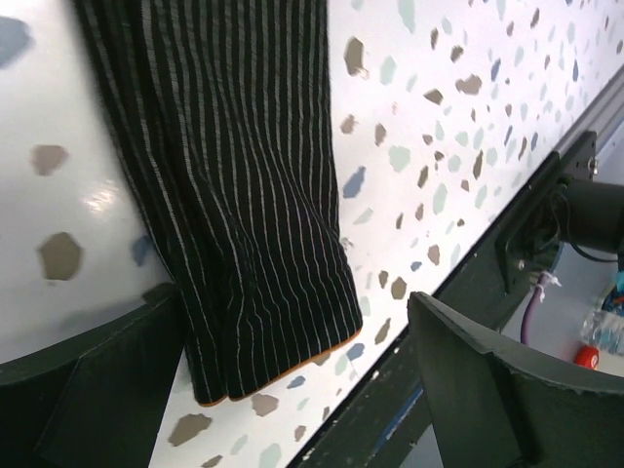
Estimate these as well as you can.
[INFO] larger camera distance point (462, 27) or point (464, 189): point (464, 189)
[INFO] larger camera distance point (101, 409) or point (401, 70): point (401, 70)
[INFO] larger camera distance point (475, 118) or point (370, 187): point (475, 118)
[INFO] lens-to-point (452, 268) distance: 295 millimeters
